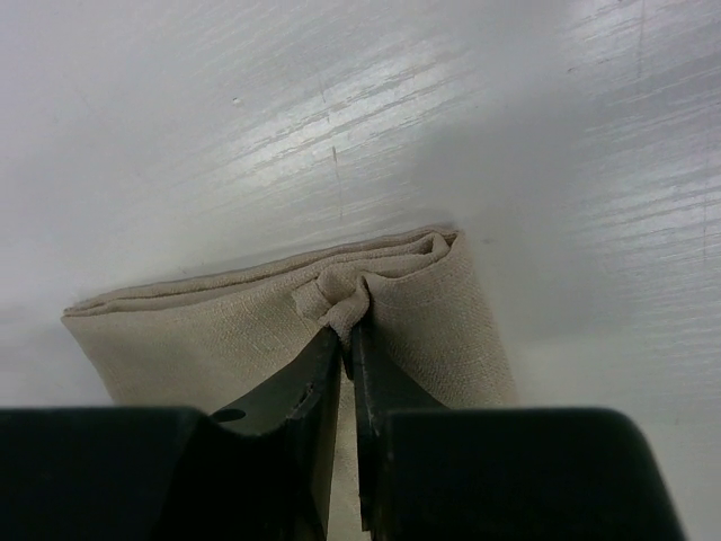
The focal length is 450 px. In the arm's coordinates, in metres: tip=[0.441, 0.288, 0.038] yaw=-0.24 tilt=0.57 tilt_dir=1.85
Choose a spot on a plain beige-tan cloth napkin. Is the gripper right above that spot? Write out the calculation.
Plain beige-tan cloth napkin: pixel (196, 340)
Spot straight below the gripper: (354, 321)
Offset right in the image ~ -0.062 m
Offset up in the image ~ -0.013 m
Image right, in the arm's axes = (cos(yaw), sin(yaw)) = (cos(-0.24), sin(-0.24)) = (0.971, -0.238)
Image up, in the arm's axes = (-sin(yaw), cos(yaw)) = (0.238, 0.971)
Move = offset right * image right + offset up * image up = -0.062 * (0.971, -0.238) + (-0.013) * (0.238, 0.971) = (-0.063, 0.002) m
Goal = tip + move = (0.441, 0.288) + (-0.063, 0.002) = (0.378, 0.290) m
Length of the move = sqrt((-0.063)**2 + 0.002**2) = 0.063 m
Lined up (within 0.02 m)? 0.063 >= 0.02, so no
